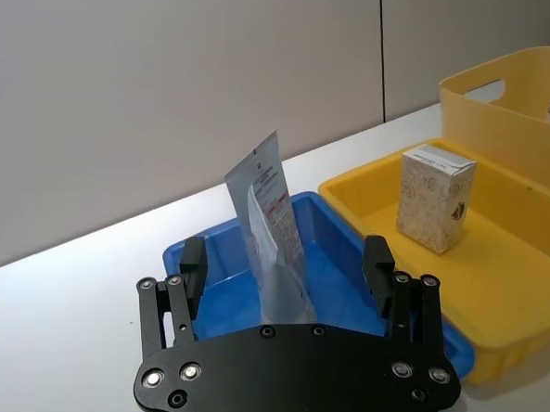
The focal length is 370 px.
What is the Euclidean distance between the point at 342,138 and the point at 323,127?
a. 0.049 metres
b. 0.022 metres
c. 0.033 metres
a
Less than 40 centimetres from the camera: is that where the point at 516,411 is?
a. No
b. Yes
b
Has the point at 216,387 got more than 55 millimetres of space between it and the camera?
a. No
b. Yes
b
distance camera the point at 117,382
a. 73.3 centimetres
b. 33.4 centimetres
b
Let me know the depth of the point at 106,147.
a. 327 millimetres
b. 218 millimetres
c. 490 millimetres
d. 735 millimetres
c
